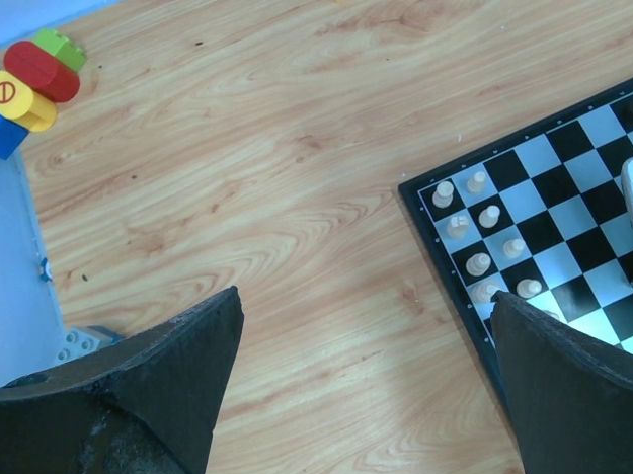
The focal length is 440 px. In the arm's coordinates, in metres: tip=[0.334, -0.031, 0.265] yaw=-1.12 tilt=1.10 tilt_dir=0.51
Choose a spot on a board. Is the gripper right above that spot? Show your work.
Board: at (551, 166)
Going straight down, the gripper lands at: (399, 324)
Offset right in the image: about 0.138 m
Offset up in the image: about 0.139 m
Image right, in the arm's axes = (cos(yaw), sin(yaw)) = (cos(-1.12), sin(-1.12)) = (0.436, -0.900)
Image up, in the arm's axes = (-sin(yaw), cos(yaw)) = (0.900, 0.436)
Move = offset right * image right + offset up * image up = 0.138 * (0.436, -0.900) + 0.139 * (0.900, 0.436) = (0.185, -0.064) m
Goal = tip + move = (0.334, -0.031) + (0.185, -0.064) = (0.519, -0.095) m
Distance to move = sqrt(0.185^2 + (-0.064)^2) = 0.196 m
Lined up (within 0.02 m)? 0.196 >= 0.02, so no
